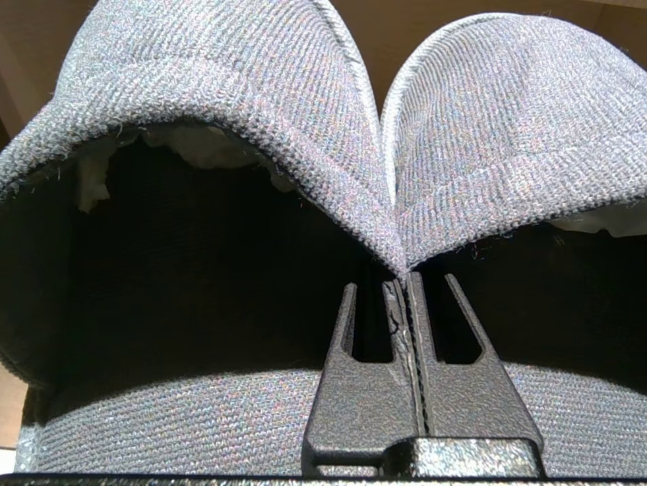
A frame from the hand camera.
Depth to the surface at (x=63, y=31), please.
approx. 860 mm
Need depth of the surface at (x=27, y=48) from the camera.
approx. 779 mm
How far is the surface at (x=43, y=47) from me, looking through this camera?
approx. 819 mm
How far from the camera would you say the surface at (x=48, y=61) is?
approx. 833 mm
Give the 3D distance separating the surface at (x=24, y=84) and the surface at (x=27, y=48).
approx. 59 mm
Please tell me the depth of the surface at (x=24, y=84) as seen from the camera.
approx. 785 mm
